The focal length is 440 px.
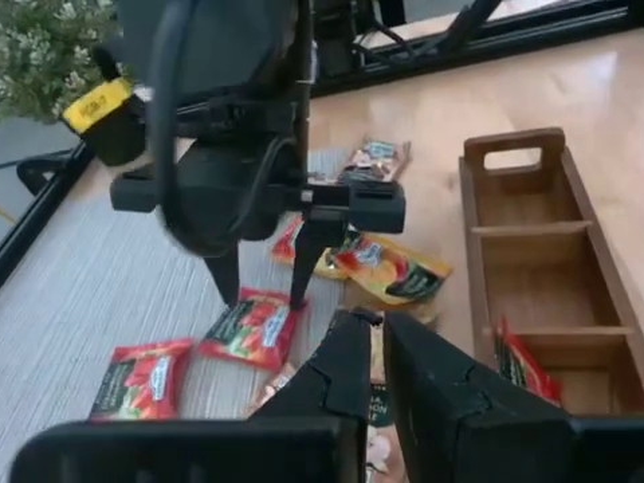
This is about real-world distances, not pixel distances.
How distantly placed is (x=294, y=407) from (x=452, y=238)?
306 mm

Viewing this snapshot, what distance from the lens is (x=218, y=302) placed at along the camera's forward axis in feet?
1.180

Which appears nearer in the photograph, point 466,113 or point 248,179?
point 248,179

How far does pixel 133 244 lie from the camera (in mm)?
444

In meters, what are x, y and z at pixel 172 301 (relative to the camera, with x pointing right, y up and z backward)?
(-0.128, -0.051, -0.374)

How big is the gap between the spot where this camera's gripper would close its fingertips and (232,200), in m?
0.116

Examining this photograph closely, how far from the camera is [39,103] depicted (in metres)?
0.466

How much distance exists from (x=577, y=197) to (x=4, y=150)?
11.929ft

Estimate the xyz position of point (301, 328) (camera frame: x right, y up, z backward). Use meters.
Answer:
(-0.015, -0.064, -0.320)

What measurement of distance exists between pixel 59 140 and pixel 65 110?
2903mm

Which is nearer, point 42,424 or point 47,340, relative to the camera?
point 42,424

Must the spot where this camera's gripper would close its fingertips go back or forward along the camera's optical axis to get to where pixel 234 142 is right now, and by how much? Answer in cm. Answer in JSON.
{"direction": "forward", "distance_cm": 12.3}

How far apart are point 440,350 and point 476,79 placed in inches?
19.64

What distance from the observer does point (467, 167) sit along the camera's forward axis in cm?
33.0

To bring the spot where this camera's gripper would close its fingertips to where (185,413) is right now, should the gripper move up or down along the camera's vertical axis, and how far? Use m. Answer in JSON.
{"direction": "down", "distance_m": 0.097}

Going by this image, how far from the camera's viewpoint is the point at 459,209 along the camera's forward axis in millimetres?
365

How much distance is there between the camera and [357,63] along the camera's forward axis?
0.557 m

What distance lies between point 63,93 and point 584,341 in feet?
1.699

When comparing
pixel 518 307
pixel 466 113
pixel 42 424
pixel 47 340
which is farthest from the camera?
pixel 466 113

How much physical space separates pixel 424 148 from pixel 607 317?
245 mm

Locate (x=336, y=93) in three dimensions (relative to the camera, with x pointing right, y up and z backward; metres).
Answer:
(0.018, 0.191, -0.562)

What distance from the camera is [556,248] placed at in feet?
0.916

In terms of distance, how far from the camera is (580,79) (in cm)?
45.1

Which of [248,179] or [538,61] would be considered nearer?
[248,179]

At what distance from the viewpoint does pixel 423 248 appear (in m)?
0.345

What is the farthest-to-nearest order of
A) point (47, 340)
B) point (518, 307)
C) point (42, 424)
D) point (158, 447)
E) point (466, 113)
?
point (466, 113)
point (47, 340)
point (42, 424)
point (518, 307)
point (158, 447)

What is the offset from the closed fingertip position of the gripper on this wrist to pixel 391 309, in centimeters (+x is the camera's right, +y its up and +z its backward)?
(3.7, -2.8, -20.2)
